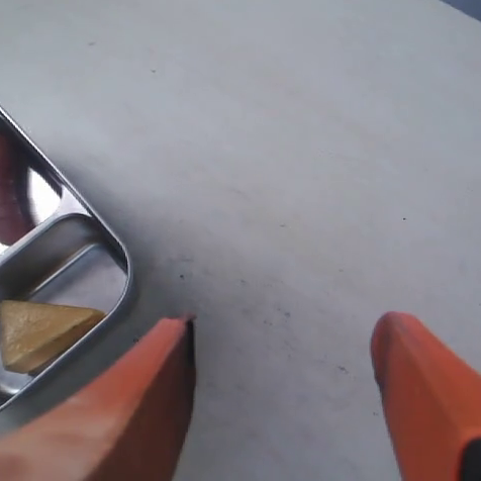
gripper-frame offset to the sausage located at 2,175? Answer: left by 9.0 in / down by 1.4 in / forward by 11.4 in
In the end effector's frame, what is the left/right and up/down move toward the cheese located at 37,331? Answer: left by 6.8 in / down by 4.8 in
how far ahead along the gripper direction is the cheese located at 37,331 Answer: 7.8 in
